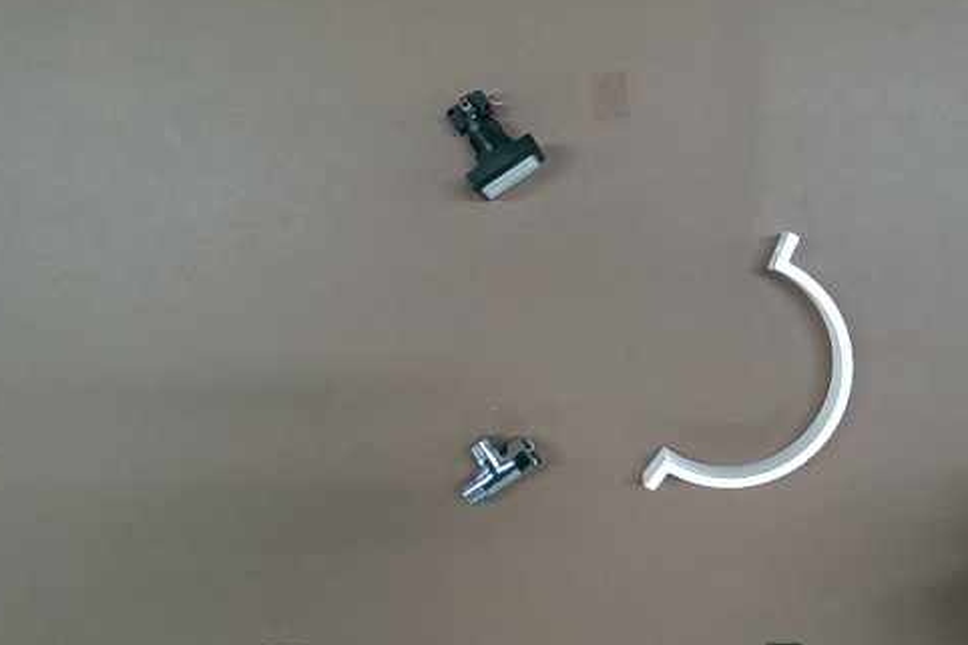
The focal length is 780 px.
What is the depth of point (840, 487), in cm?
54.6
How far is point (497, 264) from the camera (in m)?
0.529
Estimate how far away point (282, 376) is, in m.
0.545
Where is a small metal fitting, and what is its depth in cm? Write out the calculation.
Position in the image: (505, 463)
Endpoints: (480, 440), (507, 484)
Size in pixels = sqrt((507 - 480)^2 + (484 - 440)^2) = 52 px
True size: about 3.6 cm
Distance from the camera = focal length * true size / size in pixels = 780 * 3.6 / 52 = 54.0 cm
